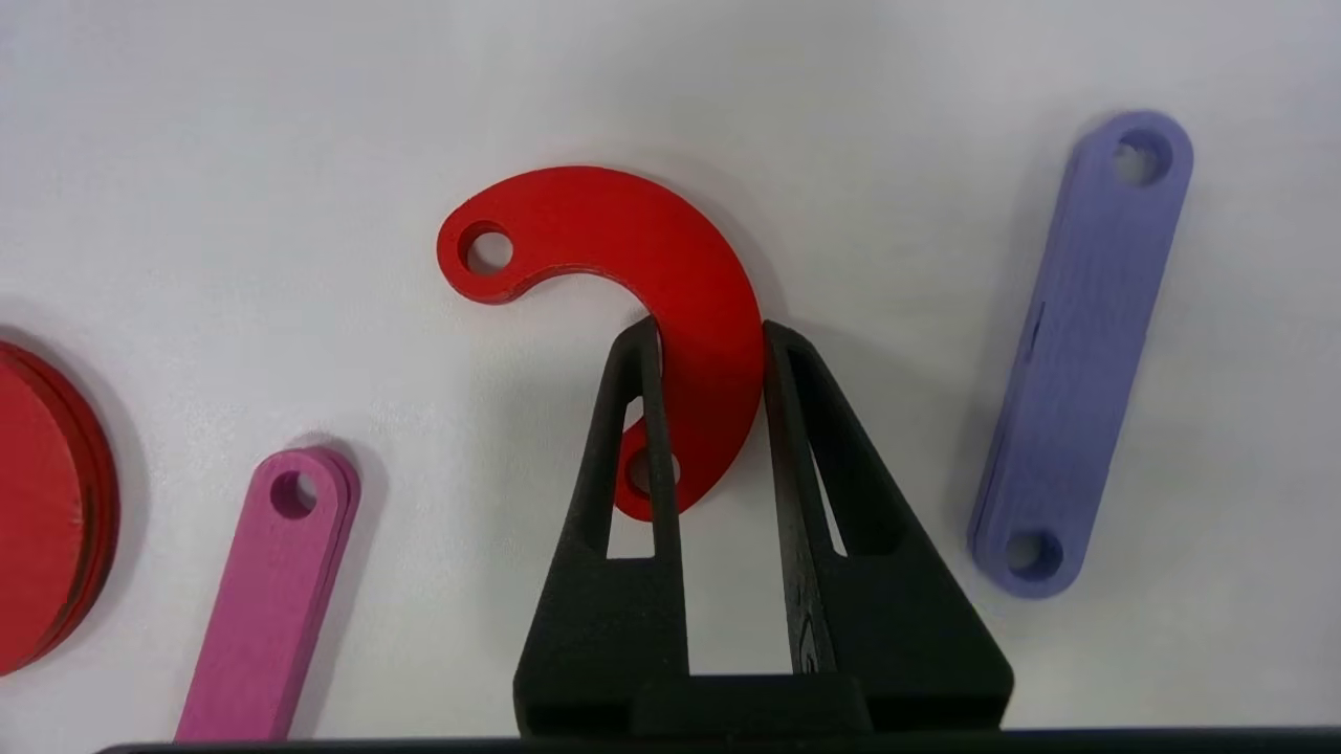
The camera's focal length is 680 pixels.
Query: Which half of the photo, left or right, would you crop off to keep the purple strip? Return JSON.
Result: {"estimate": "left"}
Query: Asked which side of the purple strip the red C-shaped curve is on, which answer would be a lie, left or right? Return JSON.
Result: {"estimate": "right"}
